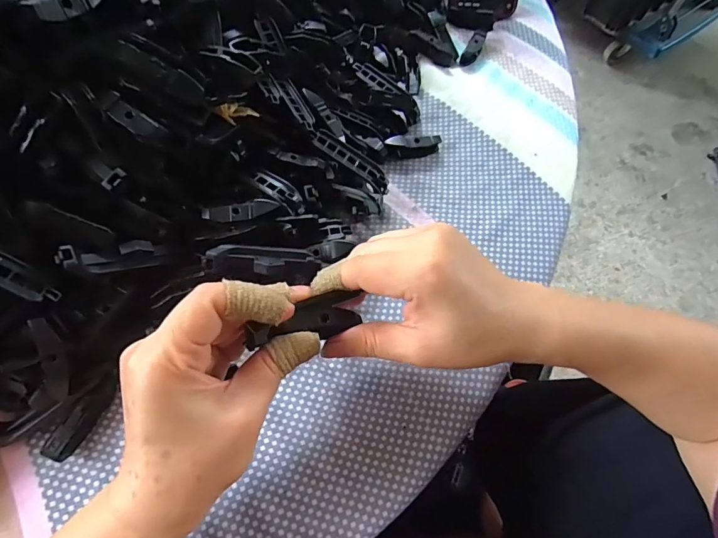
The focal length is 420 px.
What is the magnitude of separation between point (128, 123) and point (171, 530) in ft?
0.721

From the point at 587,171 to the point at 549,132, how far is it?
4.101 ft

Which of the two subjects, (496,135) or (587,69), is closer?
(496,135)

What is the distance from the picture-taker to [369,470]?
0.259 meters

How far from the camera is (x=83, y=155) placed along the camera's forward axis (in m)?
0.254

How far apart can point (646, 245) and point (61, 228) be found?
1516mm

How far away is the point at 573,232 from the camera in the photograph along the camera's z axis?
4.274 feet

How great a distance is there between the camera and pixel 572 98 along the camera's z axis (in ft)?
1.382

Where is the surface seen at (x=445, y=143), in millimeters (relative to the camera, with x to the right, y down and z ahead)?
(80, -115, 383)

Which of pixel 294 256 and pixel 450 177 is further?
pixel 450 177

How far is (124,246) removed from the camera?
26.0 centimetres

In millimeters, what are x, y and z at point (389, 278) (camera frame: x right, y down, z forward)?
(15, 5, 211)

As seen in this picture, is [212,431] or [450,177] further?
[450,177]

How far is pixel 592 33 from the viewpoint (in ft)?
5.537

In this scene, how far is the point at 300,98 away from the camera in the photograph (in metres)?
0.327

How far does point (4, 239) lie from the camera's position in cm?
24.0

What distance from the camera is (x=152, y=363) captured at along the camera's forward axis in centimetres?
17.0

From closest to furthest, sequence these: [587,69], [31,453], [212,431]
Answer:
[212,431], [31,453], [587,69]

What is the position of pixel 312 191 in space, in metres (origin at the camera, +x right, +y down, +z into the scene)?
(-0.035, -0.058, 0.310)

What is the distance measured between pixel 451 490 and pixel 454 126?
80.5cm

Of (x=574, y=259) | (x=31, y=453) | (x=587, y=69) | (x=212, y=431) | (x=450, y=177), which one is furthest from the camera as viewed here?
(x=587, y=69)

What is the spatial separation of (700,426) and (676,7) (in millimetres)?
1913

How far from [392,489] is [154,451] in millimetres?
148
